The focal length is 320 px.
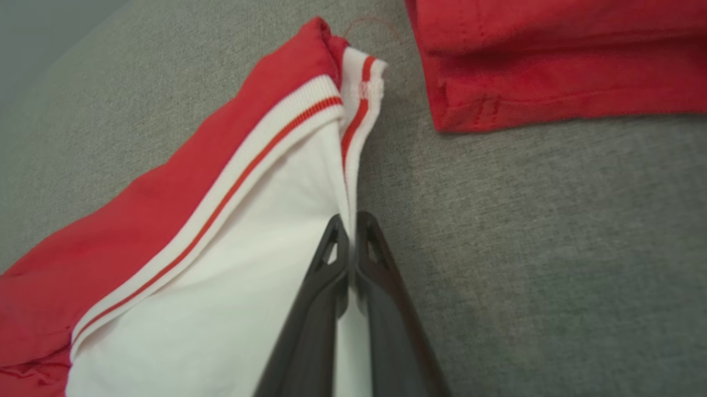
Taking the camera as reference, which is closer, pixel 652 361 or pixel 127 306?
pixel 652 361

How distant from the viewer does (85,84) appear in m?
0.237

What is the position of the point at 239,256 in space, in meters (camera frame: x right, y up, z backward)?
(-0.047, -0.024, -0.130)

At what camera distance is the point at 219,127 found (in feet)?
0.471

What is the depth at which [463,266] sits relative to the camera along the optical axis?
0.107m

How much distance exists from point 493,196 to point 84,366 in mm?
203

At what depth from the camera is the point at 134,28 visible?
0.224 meters

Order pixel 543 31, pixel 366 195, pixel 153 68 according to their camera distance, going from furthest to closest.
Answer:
pixel 153 68 > pixel 366 195 > pixel 543 31

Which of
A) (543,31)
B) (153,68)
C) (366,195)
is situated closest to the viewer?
(543,31)

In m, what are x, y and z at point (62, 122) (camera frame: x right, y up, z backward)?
(-0.233, 0.061, -0.239)

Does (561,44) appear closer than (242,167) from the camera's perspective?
Yes

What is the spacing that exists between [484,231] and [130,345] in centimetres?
16.3

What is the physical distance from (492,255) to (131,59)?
0.852 feet

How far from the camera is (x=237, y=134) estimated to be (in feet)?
0.437

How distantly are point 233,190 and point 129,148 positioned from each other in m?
0.110

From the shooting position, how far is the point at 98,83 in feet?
0.751

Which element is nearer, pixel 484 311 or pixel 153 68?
pixel 484 311

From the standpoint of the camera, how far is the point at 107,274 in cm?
16.1

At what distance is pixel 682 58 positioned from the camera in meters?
0.083

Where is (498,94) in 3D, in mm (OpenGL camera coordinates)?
(45, 32, -100)

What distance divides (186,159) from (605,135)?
16.8cm

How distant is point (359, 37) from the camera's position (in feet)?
0.461
